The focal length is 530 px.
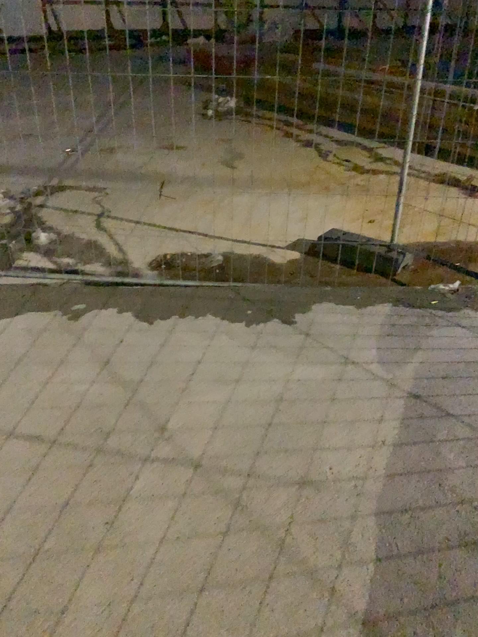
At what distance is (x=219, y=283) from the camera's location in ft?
10.6

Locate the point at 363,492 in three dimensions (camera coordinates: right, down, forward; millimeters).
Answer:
(421, 608, 1775)

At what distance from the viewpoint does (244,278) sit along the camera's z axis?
3.33 meters

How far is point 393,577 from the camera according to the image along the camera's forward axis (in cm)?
150

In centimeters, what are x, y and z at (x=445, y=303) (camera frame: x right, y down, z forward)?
(115, -4, 294)

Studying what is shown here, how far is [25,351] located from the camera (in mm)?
2627

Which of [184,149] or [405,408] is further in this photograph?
[184,149]

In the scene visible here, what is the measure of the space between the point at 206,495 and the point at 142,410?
54 cm

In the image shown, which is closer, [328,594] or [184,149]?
[328,594]

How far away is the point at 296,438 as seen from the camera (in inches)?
79.7

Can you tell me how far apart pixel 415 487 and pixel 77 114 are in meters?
2.42

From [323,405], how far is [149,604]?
1.03m

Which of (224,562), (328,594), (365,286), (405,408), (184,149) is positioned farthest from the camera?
(365,286)

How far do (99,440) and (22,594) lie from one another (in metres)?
0.63

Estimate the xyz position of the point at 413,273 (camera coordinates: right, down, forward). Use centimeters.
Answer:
(111, -24, 334)

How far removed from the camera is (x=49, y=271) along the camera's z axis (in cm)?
347

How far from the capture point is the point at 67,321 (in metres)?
2.89

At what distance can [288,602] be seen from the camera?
1447 mm

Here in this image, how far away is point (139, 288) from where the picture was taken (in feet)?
10.5

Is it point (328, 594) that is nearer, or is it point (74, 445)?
point (328, 594)

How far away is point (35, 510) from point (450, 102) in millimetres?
2915

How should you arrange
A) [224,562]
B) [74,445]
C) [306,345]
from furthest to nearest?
[306,345]
[74,445]
[224,562]

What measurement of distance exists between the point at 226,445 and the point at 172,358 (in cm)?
65
